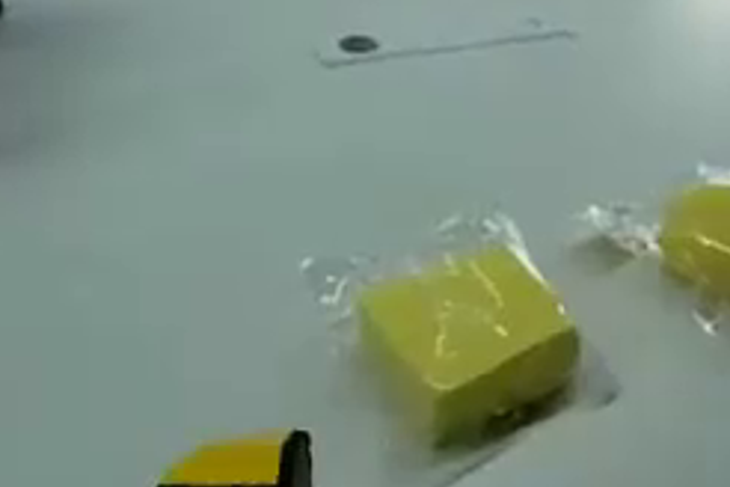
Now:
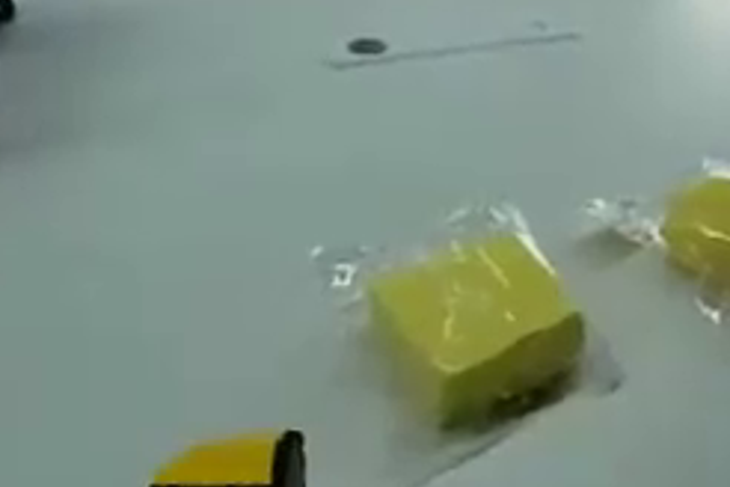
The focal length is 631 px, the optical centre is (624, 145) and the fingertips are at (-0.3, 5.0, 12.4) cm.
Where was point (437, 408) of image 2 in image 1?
[430, 426]
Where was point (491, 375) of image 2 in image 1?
[484, 392]
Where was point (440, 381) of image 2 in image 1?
[433, 399]
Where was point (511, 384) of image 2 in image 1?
[505, 400]
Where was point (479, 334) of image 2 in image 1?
[471, 350]
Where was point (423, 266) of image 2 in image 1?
[415, 279]
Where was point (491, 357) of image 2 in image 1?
[484, 374]
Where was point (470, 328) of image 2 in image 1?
[462, 344]
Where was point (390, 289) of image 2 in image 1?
[380, 304]
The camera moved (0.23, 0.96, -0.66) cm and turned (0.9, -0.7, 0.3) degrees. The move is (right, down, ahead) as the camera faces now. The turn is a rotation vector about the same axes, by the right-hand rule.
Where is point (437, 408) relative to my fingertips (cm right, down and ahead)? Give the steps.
Match in image 1: (430, 426)
Lens distortion: too large to triangulate
Estimated depth ≈ 25.6 cm
Right of the camera ≈ -8.4 cm
Down from the camera ≈ 11.8 cm
From the fingertips = (right, down, depth) − fingertips = (-8.4, 11.8, 25.6) − (-0.3, 5.0, 12.4) = (-8.1, 6.8, 13.2) cm
Between the fingers? no
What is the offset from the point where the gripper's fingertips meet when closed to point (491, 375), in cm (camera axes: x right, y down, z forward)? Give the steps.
Match in image 1: (484, 392)
Lens distortion: significant, but it mostly cancels in the depth
With the camera's turn undone = (484, 392) rotated by (-0.9, 0.7, -0.3) degrees = (493, 404)
Shift in y = 404 − 375 = 29 px
Pixels from centre = 404 − 145 = 259 px
Depth = (focal length × move down − pixels from centre × move ahead) ÷ shift = (631 × 0.96 − 259 × (-0.66)) ÷ 29 = (605.76 − (-170.94)) ÷ 29 = 776.7 ÷ 29 = 26.8 cm
Right of the camera ≈ -6.0 cm
Down from the camera ≈ 10.4 cm
From the fingertips = (right, down, depth) − fingertips = (-6.0, 10.4, 26.8) − (-0.3, 5.0, 12.4) = (-5.7, 5.4, 14.4) cm
Between the fingers? no
